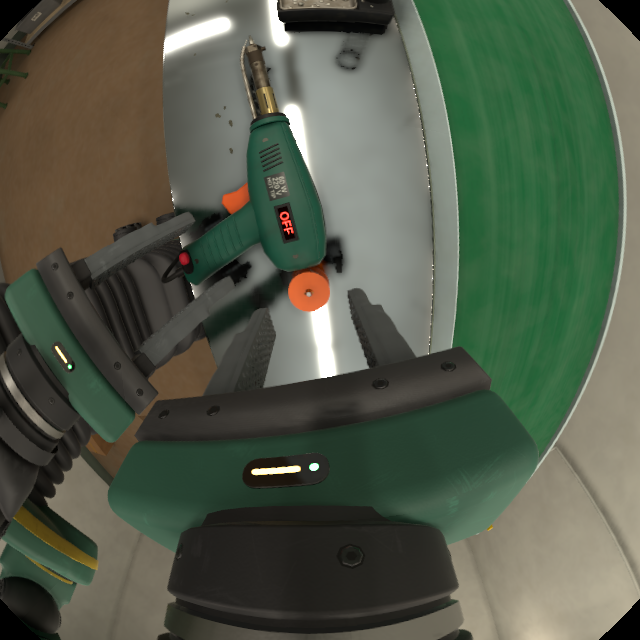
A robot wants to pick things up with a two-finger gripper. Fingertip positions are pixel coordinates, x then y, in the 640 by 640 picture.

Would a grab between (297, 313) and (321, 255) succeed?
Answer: No

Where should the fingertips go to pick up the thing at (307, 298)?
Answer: [[279, 296], [340, 273]]

